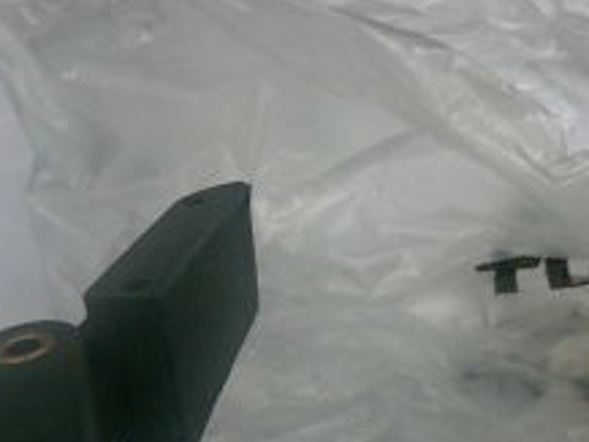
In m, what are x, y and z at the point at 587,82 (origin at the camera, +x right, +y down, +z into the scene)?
(0.150, -0.072, 0.282)

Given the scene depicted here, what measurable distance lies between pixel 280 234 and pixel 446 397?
0.06m

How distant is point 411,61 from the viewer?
117 mm

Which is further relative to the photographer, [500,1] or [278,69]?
[500,1]

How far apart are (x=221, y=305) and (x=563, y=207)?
0.08m

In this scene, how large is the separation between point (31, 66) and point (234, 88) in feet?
0.18

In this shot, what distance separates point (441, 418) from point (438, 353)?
0.02 meters

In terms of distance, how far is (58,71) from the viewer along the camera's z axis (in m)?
0.14

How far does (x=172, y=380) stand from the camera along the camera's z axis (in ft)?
0.26

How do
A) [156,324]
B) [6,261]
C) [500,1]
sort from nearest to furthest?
1. [156,324]
2. [6,261]
3. [500,1]

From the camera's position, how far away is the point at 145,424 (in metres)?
0.08

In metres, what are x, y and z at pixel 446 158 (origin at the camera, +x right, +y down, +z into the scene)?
(0.038, -0.016, 0.144)

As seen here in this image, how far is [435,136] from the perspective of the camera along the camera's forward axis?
13.0 cm

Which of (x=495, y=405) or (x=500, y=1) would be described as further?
(x=500, y=1)

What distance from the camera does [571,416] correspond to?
0.467 ft

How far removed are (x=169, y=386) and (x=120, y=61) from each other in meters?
0.09

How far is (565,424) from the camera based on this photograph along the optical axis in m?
0.14

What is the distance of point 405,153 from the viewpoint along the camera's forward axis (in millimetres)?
148

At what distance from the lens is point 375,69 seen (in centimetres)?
12.6

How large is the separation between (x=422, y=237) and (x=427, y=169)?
18 millimetres

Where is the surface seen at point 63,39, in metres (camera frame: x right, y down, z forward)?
(-0.048, -0.039, 0.137)

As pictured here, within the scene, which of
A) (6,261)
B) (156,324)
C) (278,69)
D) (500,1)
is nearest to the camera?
(156,324)

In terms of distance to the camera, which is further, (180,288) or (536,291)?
(536,291)
